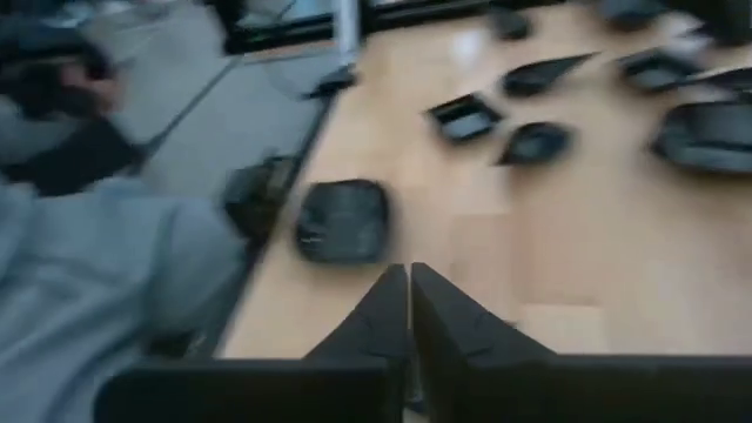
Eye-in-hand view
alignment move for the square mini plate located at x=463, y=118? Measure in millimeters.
right 79, up 13
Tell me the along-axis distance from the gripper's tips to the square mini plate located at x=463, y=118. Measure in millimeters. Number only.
295
